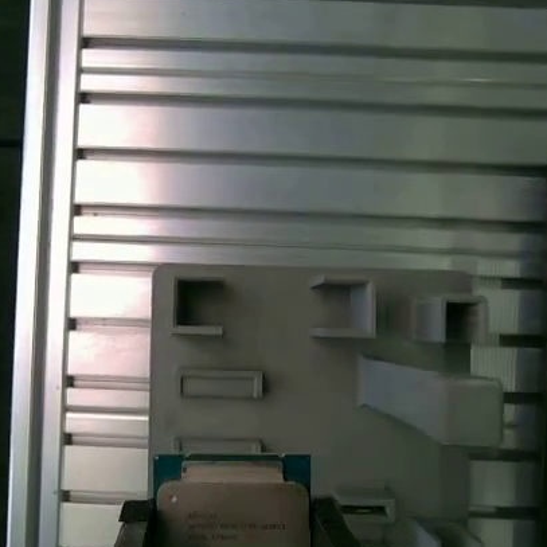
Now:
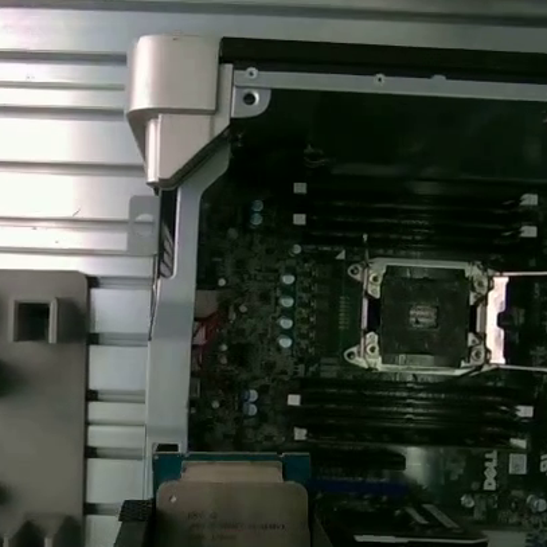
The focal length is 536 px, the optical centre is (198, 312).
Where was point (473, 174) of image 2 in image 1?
out of view
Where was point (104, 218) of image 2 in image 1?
[487, 221]
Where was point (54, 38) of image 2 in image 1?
[436, 37]
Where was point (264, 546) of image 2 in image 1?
moved
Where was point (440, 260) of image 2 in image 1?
out of view
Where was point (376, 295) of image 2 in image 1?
out of view
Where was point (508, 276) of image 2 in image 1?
out of view
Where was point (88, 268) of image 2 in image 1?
[470, 271]
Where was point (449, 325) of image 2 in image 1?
out of view
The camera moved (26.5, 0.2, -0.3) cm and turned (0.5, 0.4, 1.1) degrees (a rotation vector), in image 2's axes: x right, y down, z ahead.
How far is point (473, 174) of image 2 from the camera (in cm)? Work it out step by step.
In image 1: out of view, so can't triangulate
Depth ~ 34.1 cm
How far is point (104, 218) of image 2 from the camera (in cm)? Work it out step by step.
In image 1: (487, 221)
Lens distortion: small
Without the rotation = (487, 221) rotated by (-0.5, -0.4, -1.1) degrees = (480, 221)
Shift in x = 480 - 104 = 376 px
Pixels from centre = 480 - 198 = 282 px
Depth = (focal length * move right - pixels from centre * move ahead) / shift = (536 * 26.5 - 282 * (-0.3)) / 376 = (14204 - (-84.6)) / 376 = 14288.6 / 376 = 38.0 cm
